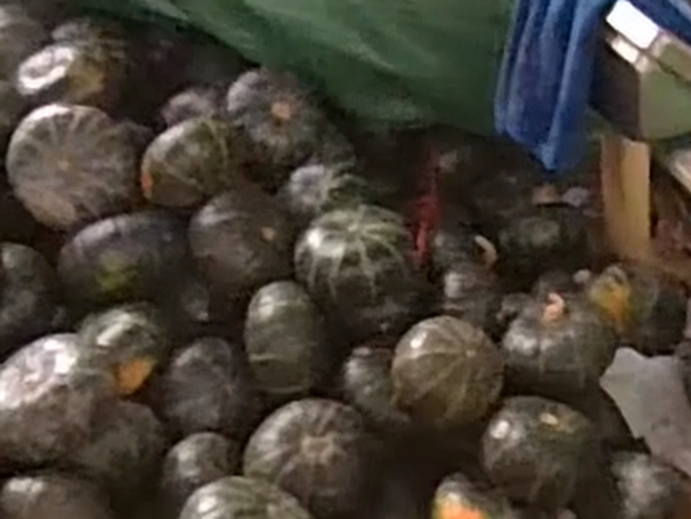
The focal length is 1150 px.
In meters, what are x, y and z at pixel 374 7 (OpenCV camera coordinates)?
(0.030, -0.247, 1.141)

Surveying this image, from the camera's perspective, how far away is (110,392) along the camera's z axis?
93.7 cm

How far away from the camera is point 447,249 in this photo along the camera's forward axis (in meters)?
1.162

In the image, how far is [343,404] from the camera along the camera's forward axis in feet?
3.243

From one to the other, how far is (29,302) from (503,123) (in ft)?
1.451

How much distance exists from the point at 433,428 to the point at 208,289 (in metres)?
0.254

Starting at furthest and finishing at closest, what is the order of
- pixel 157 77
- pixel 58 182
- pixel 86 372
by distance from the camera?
pixel 157 77
pixel 58 182
pixel 86 372

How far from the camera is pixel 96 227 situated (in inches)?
40.80

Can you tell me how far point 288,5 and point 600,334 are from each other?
0.447 meters

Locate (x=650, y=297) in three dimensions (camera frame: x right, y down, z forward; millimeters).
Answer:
(291, 37, 1074)

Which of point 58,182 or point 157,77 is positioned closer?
point 58,182

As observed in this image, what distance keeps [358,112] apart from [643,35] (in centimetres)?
37.2

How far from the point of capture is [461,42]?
1132 mm

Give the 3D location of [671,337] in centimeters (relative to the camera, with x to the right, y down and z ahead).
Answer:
(31.7, 7.7, 109.1)

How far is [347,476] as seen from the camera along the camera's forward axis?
3.133 feet

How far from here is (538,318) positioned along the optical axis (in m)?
1.034

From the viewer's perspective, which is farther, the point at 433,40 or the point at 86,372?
the point at 433,40

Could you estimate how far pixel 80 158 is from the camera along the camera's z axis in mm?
1055

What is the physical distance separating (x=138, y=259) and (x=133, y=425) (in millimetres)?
165

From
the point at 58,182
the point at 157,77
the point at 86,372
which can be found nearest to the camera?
the point at 86,372

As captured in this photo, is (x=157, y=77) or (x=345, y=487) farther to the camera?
(x=157, y=77)

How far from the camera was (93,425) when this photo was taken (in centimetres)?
92.5

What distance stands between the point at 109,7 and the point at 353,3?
29.3cm
